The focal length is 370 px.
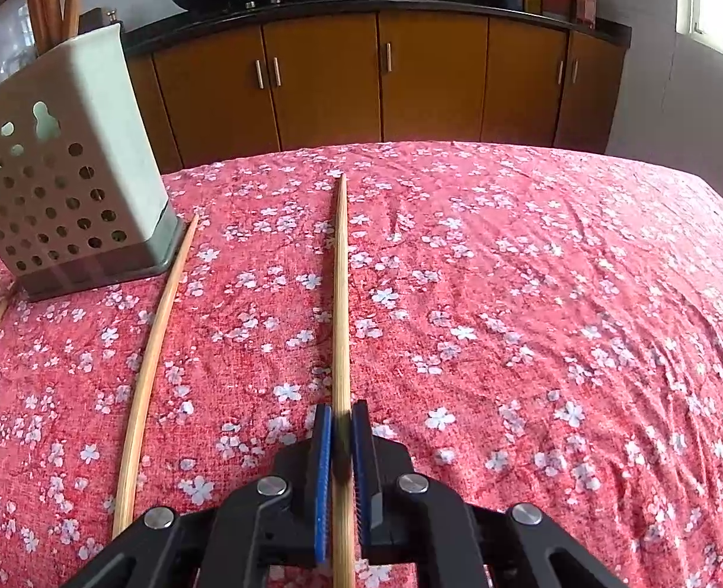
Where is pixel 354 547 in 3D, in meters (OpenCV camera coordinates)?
(-0.001, 0.079, 0.094)

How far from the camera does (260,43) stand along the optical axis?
38.06 inches

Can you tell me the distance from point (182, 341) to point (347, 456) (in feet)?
0.32

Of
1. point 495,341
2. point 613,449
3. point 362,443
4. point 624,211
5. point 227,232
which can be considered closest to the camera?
point 362,443

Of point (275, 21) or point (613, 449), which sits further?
point (275, 21)

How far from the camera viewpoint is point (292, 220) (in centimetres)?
22.0

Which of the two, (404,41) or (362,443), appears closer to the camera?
(362,443)

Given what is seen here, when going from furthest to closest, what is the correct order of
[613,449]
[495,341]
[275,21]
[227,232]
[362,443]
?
1. [275,21]
2. [227,232]
3. [495,341]
4. [613,449]
5. [362,443]

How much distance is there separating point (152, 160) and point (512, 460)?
0.23 meters

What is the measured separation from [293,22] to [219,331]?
1205mm

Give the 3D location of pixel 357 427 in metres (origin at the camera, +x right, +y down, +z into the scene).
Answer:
(-0.001, 0.037, 0.097)

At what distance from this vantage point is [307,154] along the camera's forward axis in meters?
0.29

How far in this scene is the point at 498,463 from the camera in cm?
11.3

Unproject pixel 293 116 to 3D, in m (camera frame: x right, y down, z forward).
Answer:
(-0.234, -0.637, 1.182)

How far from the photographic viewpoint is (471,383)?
0.451 ft

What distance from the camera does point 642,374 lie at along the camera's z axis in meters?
0.13

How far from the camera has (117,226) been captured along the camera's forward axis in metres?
0.17

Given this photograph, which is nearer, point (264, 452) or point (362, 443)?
point (362, 443)

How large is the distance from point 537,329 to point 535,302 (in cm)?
1.8

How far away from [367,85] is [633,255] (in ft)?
3.92

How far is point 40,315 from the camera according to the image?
17.3 centimetres

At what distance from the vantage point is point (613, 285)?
178mm

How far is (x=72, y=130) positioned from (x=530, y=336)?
233mm
